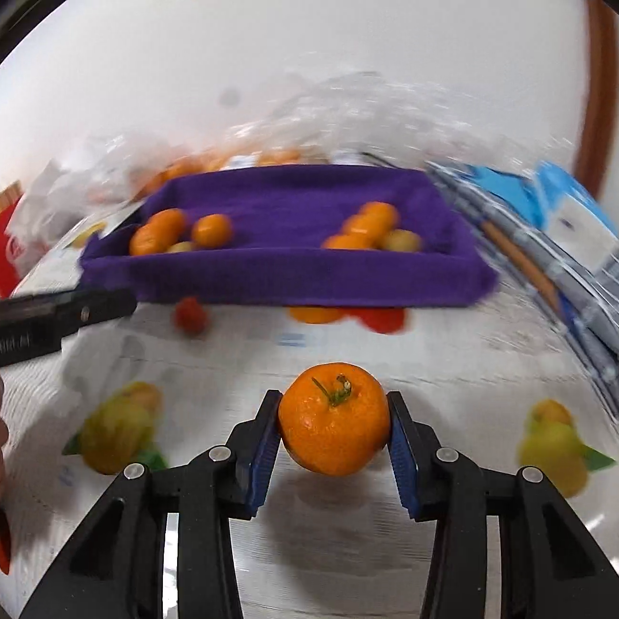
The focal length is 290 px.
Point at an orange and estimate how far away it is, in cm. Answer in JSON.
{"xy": [334, 409], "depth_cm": 9.3}
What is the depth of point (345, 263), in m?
0.180
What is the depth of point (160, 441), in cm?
12.4
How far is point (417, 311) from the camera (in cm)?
19.5
